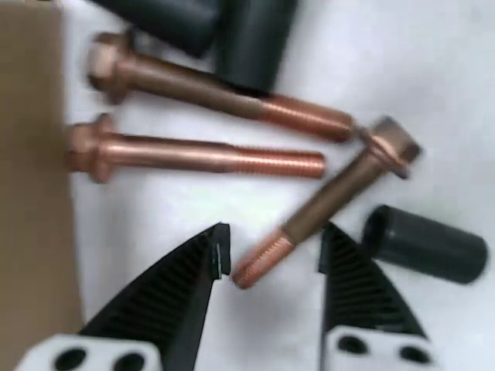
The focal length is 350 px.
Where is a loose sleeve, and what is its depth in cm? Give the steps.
Position in the image: (429, 246)
Opposite edges: (417, 270), (433, 220)
Apparent size = sqrt((433 - 417)^2 + (270 - 220)^2) = 52 px
Actual size ≈ 1.8 cm
Depth = focal length * actual size / apparent size = 350 * 1.8 / 52 = 12.1 cm
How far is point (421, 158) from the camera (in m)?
0.113
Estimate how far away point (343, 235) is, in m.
0.117
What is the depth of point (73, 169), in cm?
11.4
